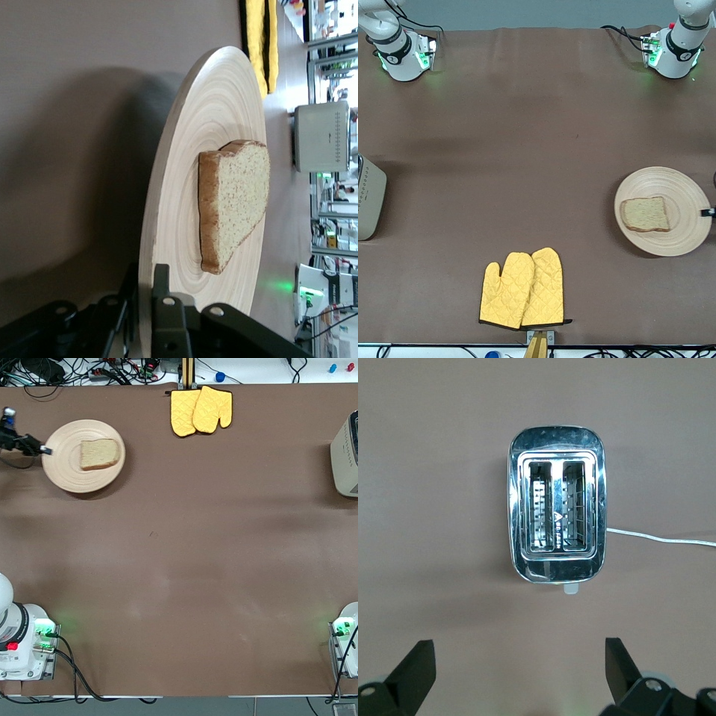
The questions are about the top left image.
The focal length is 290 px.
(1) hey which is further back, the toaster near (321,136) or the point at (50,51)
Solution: The toaster near (321,136)
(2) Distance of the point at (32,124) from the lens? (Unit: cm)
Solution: 15.5 cm
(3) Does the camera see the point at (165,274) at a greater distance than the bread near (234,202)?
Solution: No
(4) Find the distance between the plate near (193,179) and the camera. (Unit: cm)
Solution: 23.0 cm
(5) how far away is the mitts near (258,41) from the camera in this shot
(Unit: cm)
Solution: 55.0 cm
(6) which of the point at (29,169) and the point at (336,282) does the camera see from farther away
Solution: The point at (336,282)
